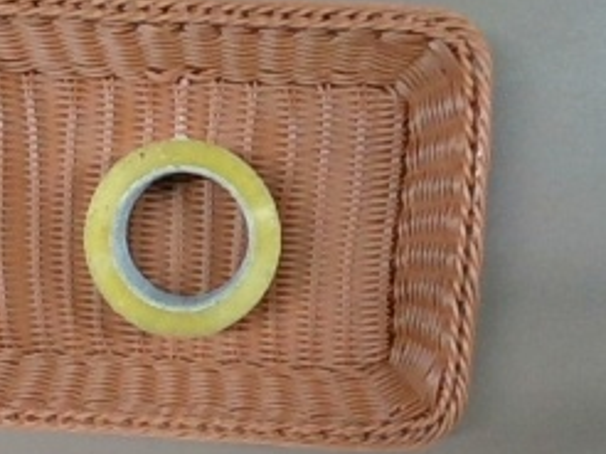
Would it be wrong to call the brown basket located at (8, 92) the smaller one compared with the tape?
yes

Between saying the brown basket located at (8, 92) is on the photo's right and saying it is on the photo's left, which is accurate, the second or the first?
the second

On a crowded shelf, which would be harder to squeeze into a gap, the brown basket located at (8, 92) or the tape?
the brown basket

